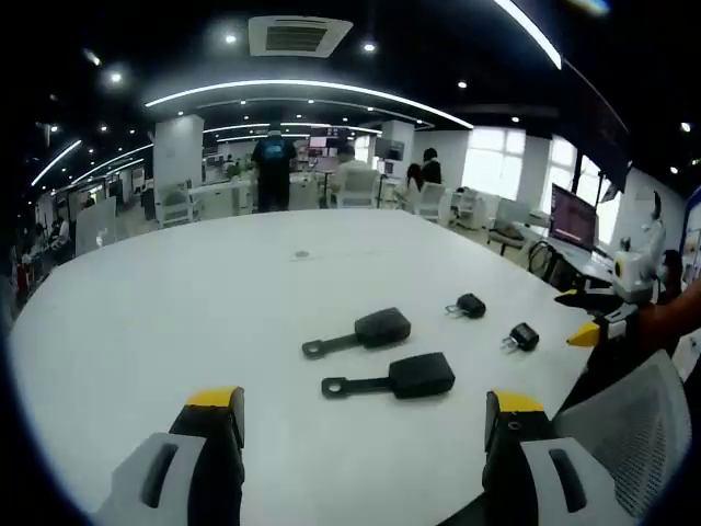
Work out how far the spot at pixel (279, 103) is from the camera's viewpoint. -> 3.836 metres from the camera.
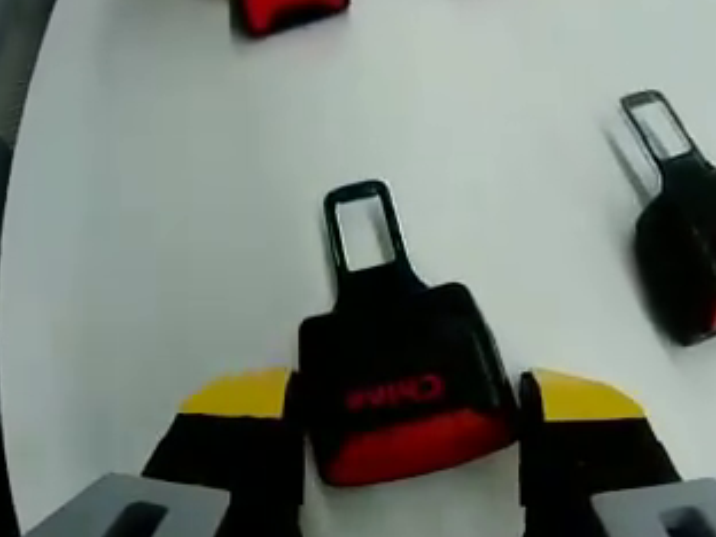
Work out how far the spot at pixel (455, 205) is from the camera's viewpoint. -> 0.154 metres from the camera.
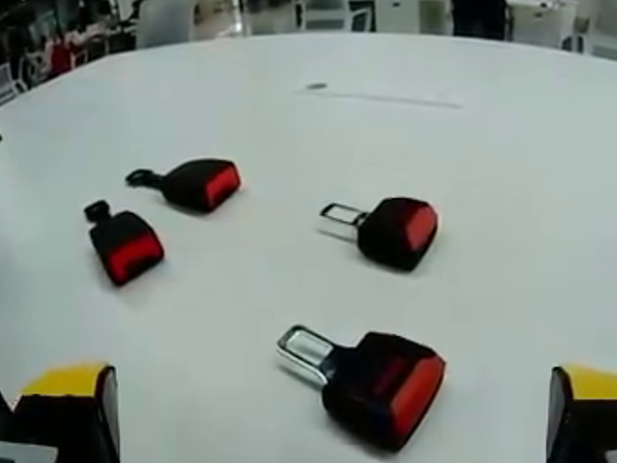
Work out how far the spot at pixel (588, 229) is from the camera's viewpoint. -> 0.262 metres from the camera.
